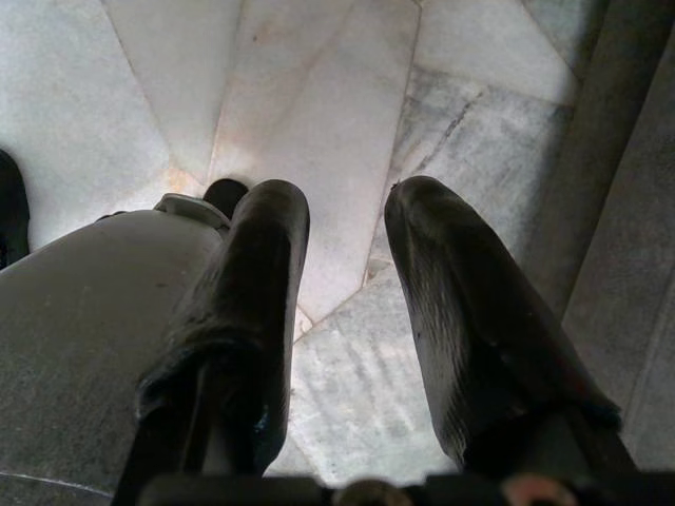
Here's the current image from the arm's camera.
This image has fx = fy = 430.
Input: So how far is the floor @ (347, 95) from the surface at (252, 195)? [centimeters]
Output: 54.9 cm
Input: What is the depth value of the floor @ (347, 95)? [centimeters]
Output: 59.4 cm
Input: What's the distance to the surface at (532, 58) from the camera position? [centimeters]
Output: 61.9 cm
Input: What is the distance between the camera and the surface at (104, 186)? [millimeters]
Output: 570 mm
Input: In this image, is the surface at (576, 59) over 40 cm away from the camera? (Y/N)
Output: Y
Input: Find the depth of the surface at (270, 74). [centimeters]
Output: 57.8 cm
